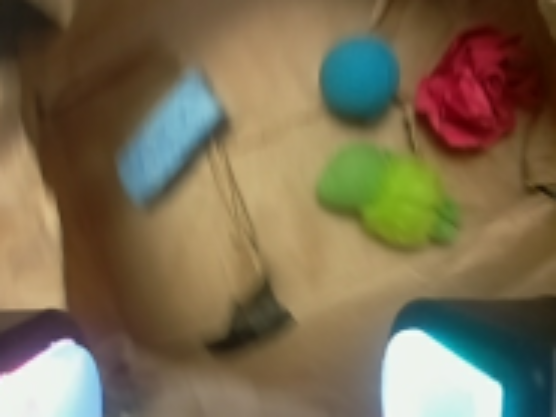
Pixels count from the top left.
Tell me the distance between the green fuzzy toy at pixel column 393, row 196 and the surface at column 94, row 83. 6.7 inches.
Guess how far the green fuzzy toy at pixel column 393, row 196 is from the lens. 7.8 inches.
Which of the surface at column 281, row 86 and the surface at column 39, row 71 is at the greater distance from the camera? The surface at column 281, row 86.
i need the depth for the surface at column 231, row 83 8.9 inches.
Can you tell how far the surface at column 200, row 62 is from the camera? 8.9 inches.
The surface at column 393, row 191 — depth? 7.8 inches.
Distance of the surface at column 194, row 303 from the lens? 8.6 inches.
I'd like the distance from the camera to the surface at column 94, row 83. 8.3 inches.
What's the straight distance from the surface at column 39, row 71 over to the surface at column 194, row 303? 5.6 inches.
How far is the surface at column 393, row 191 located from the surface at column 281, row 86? 3.4 inches.
